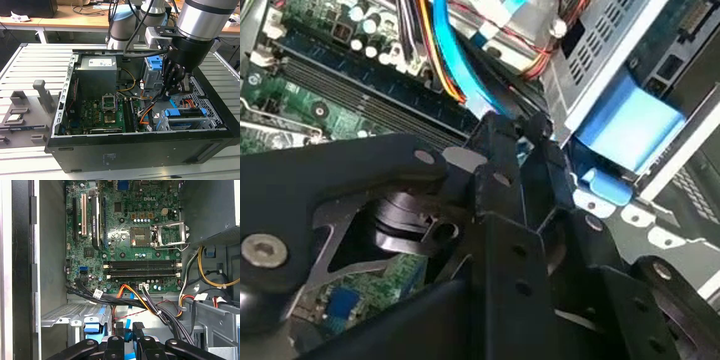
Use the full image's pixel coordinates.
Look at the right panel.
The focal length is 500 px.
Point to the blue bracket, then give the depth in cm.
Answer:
[628,122], 16.6 cm

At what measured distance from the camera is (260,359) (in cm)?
6.5

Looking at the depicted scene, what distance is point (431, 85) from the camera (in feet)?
0.957

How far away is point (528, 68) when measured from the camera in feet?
0.829

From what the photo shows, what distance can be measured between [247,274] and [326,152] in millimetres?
36

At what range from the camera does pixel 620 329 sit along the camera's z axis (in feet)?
0.275

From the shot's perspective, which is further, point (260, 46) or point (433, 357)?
point (260, 46)

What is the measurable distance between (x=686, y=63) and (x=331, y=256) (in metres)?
0.126

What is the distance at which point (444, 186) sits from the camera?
0.379 ft

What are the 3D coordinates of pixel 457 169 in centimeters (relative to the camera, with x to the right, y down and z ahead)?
(-0.6, -0.3, 12.3)

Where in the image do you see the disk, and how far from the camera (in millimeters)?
(684, 35), 155 millimeters

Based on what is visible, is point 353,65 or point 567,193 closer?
point 567,193

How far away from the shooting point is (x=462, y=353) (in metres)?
0.072

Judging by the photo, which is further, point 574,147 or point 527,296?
point 574,147

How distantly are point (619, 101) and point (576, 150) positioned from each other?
25 mm

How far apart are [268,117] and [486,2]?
164 mm

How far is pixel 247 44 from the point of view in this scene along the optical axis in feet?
1.008

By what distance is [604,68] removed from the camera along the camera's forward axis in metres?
0.169

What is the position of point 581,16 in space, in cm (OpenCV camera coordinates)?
(4.6, -7.4, 22.4)
